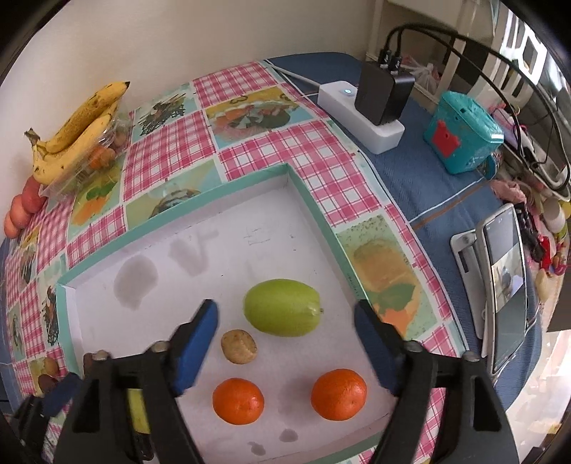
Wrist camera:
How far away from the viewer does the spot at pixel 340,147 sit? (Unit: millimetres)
201 mm.
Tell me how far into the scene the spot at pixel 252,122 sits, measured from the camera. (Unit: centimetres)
21.8 cm.
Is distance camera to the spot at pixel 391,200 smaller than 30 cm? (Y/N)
Y.
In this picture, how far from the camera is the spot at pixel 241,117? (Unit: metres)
0.228 m.
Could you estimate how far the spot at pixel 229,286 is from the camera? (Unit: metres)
0.164 m.
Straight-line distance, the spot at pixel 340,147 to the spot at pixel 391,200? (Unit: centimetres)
7.3 cm.
